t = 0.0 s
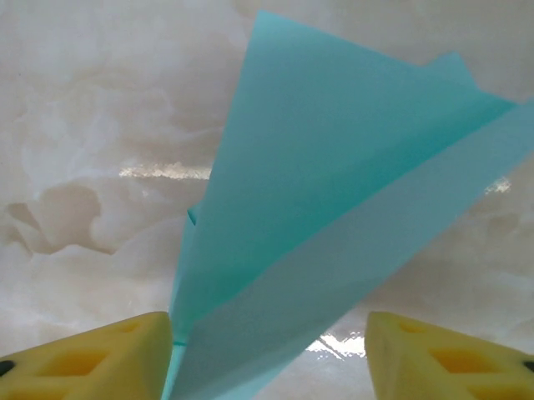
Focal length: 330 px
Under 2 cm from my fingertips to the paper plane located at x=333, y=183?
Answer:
No.
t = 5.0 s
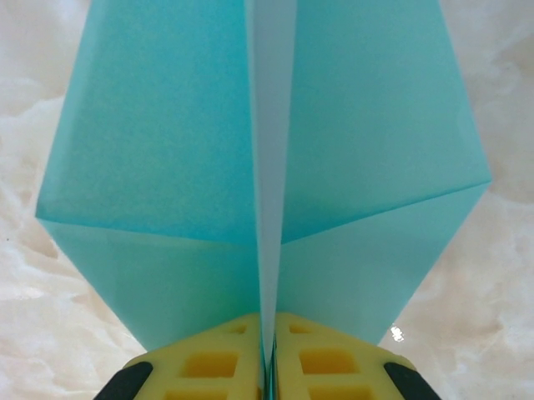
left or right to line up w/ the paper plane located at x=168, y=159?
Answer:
left
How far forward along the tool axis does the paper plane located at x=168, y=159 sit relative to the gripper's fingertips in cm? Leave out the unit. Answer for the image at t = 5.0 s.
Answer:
2.5
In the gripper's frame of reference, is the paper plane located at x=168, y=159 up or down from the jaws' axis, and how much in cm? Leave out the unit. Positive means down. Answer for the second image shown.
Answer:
-4.2
